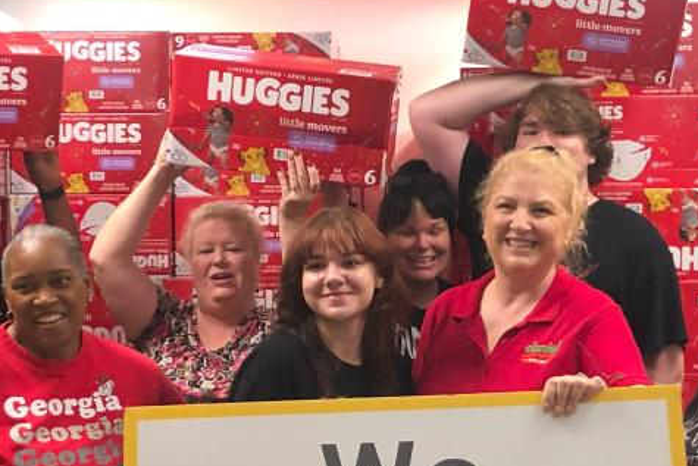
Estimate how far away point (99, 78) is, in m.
3.188
